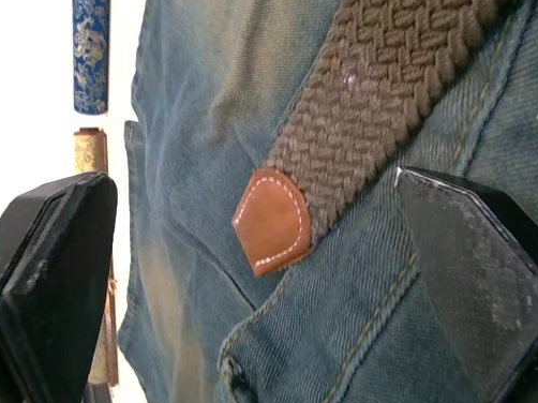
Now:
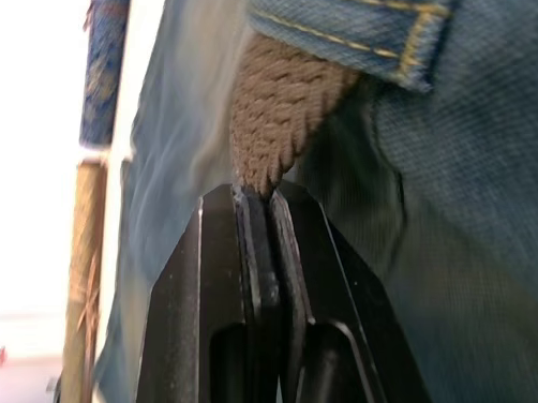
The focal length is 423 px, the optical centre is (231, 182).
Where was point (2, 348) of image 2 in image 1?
hidden
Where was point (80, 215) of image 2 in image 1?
hidden
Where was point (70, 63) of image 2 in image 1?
[54, 25]
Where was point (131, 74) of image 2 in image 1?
[121, 30]
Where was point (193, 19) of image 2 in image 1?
out of view
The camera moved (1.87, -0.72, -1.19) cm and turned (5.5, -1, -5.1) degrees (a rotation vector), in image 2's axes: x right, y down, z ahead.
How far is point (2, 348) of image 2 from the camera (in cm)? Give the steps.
In image 1: hidden, so can't triangulate
Depth ≈ 83.2 cm
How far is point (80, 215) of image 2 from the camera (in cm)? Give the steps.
In image 1: hidden, so can't triangulate
Depth ≈ 62.9 cm
